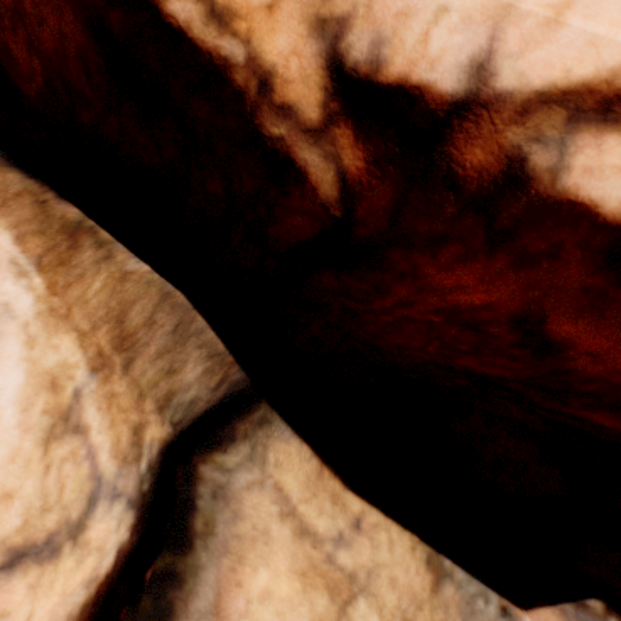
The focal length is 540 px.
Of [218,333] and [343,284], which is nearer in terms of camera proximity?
[343,284]

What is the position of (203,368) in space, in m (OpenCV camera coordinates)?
(-0.87, 0.46, 4.35)

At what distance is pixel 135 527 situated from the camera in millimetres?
3613

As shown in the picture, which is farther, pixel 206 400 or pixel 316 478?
pixel 316 478

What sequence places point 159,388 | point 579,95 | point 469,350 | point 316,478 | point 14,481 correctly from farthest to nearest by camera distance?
point 316,478, point 159,388, point 469,350, point 14,481, point 579,95

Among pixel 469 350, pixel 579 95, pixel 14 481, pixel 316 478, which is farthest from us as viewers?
pixel 316 478

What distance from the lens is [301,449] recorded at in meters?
4.73

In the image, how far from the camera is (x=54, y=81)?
3.70 meters

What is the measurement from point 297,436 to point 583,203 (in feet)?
9.63

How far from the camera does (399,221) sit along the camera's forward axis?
10.1 feet

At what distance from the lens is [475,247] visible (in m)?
3.00

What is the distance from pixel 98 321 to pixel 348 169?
222 centimetres

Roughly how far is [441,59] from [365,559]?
3.65 m

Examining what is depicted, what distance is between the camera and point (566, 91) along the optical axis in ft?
8.63

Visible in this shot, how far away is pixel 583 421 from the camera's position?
150 inches

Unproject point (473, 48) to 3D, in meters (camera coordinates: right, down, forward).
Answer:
(0.82, -1.33, 2.70)

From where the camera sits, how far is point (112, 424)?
3.74 metres

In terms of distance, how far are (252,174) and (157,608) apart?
291 cm

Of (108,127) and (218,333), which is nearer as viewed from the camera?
(108,127)

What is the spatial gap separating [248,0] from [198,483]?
3390 millimetres

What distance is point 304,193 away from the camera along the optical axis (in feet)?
10.4

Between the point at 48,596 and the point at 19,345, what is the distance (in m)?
1.45

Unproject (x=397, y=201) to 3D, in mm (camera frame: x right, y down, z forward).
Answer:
(481, -620, 3028)
